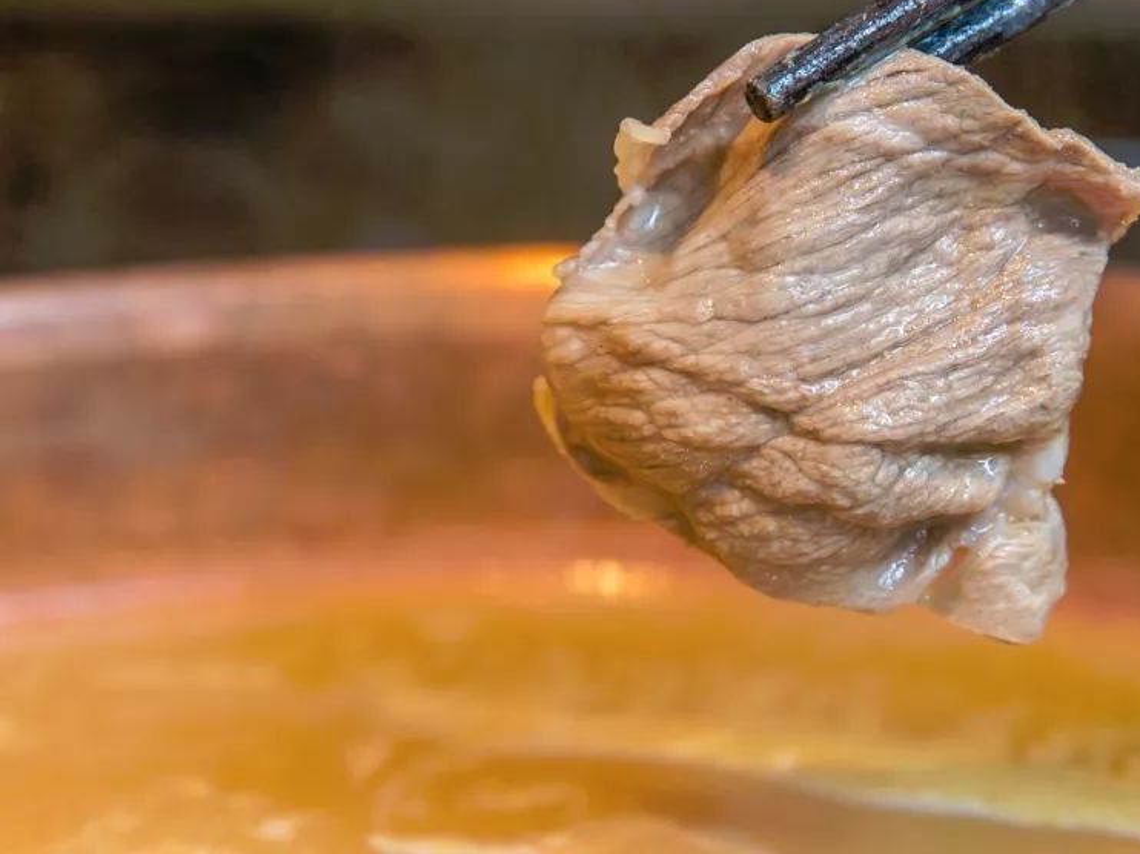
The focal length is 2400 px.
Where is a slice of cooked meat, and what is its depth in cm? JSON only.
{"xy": [842, 335], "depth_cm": 26.8}
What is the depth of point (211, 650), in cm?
35.9
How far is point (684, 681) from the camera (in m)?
0.350
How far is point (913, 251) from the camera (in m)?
0.272
